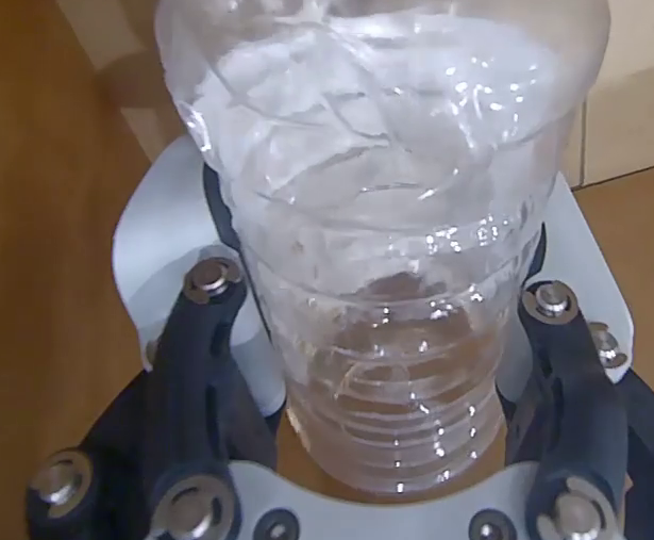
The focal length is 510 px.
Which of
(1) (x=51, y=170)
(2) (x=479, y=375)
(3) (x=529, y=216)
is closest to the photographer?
(3) (x=529, y=216)

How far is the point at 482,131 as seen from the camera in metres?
0.07

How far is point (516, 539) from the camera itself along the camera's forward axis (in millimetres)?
60

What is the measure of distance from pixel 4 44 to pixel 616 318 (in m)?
0.16

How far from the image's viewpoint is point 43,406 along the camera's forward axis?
0.12 m

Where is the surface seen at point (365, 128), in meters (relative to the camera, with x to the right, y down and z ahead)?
(0.005, -0.020, 0.071)

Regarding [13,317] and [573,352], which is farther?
[13,317]

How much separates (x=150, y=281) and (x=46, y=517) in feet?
0.14

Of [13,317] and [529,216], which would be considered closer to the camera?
[529,216]

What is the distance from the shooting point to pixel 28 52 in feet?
0.47

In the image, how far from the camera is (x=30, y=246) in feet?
0.43

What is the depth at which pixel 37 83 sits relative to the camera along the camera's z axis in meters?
0.14

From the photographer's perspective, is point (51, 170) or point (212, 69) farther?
point (51, 170)

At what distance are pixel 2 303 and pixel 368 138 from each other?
0.09 m

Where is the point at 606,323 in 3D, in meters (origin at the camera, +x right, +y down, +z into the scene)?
(0.051, 0.010, 0.091)

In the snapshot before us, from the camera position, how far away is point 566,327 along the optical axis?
0.289 ft

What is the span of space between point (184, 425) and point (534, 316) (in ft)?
0.20

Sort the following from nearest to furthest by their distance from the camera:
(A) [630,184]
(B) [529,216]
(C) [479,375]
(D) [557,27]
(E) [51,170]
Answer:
(D) [557,27] → (B) [529,216] → (C) [479,375] → (E) [51,170] → (A) [630,184]

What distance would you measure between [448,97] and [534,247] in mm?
45

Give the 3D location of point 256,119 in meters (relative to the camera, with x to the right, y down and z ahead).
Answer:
(-0.011, -0.022, 0.076)

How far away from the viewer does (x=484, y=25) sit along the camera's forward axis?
0.06m

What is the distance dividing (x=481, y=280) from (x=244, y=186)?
44mm

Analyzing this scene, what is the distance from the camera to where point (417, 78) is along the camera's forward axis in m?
0.07
